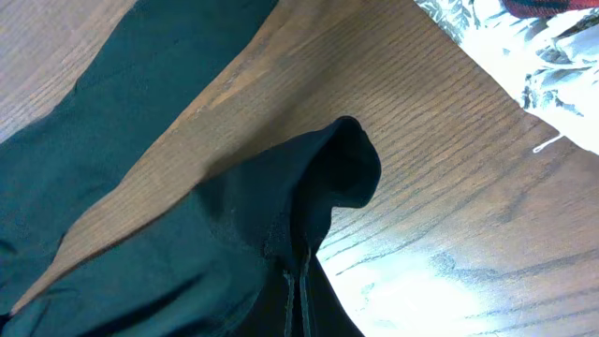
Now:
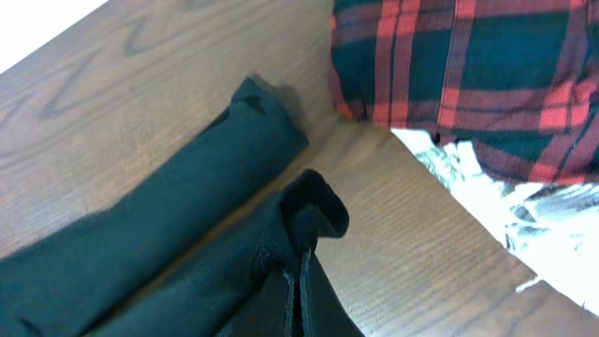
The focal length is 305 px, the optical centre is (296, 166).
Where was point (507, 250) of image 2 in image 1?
[525, 109]
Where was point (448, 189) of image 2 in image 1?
[457, 41]
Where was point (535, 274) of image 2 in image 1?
[556, 134]
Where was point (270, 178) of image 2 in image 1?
[236, 51]
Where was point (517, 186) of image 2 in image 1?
[549, 20]
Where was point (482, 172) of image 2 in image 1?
[503, 10]
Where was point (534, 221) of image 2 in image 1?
[569, 62]
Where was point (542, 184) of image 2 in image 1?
[586, 12]
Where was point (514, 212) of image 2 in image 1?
[541, 56]
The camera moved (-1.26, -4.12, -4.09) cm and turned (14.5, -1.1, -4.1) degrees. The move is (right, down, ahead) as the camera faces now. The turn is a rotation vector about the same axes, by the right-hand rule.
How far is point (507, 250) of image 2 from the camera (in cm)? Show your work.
Match in image 1: (525, 109)
Lens distortion: small
Corrected for the turn = (525, 109) rotated by (-14.5, 1.1, 4.1) degrees = (533, 203)
Disparity in y = 203 - 250 = -47 px
Pixels from centre = 203 - 166 = 37 px
Depth = (focal length * move down - pixels from centre * move ahead) / disparity = (305 * (-4.12) - 37 * (-4.09)) / (-47) = (-1256.6 - (-151.33)) / (-47) = -1105.27 / (-47) = 23.5 cm
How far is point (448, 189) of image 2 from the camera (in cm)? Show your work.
Match in image 1: (457, 41)
Lens distortion: small
Corrected for the turn = (457, 41) rotated by (-14.5, 1.1, 4.1) degrees = (460, 135)
Disparity in y = 135 - 189 = -54 px
Pixels from centre = 135 - 166 = -31 px
Depth = (focal length * move down - pixels from centre * move ahead) / disparity = (305 * (-4.12) - (-31) * (-4.09)) / (-54) = (-1256.6 - 126.79) / (-54) = -1383.39 / (-54) = 25.6 cm
